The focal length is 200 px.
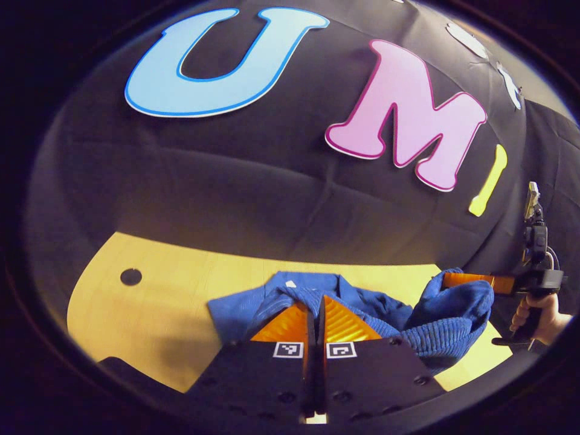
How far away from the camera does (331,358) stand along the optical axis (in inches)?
2.20

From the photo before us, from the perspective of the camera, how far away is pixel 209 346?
24.9 cm

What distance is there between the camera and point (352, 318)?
0.308 ft

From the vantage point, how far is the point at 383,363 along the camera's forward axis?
4.7cm

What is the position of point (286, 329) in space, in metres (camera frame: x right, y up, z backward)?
(-0.004, -0.070, -0.091)

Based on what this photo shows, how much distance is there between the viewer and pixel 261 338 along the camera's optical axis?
8.2 centimetres

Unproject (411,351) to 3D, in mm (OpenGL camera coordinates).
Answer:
(48, -64, -49)

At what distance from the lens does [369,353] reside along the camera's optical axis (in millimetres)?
55

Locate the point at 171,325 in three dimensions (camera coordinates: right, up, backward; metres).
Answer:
(-0.229, -0.220, -0.255)

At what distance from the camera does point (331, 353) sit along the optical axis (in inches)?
2.35

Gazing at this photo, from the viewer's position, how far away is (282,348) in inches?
2.63

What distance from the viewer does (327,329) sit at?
8.7 cm
